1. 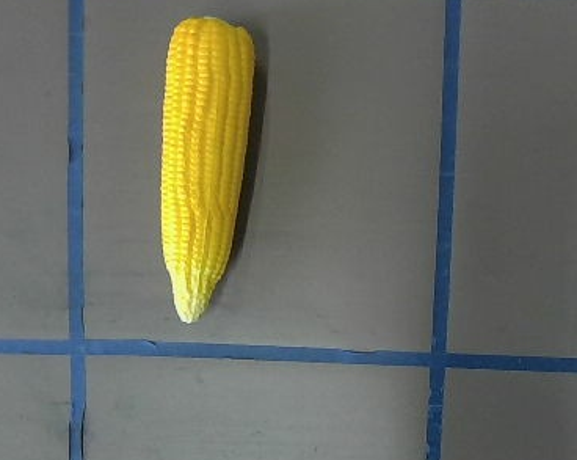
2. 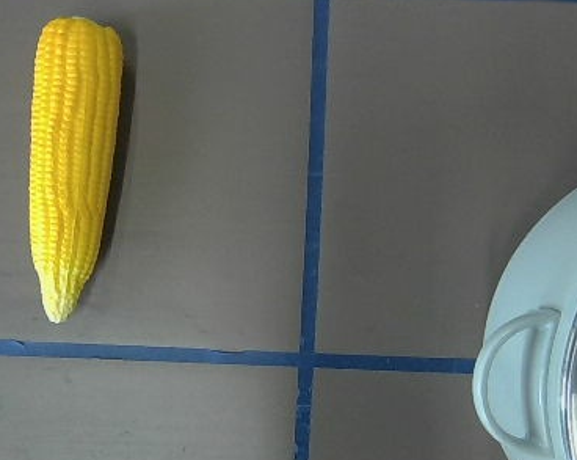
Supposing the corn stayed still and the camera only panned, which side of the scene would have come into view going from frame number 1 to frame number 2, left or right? Right.
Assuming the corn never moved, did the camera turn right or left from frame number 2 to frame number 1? Left.
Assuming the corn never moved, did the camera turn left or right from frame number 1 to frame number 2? Right.
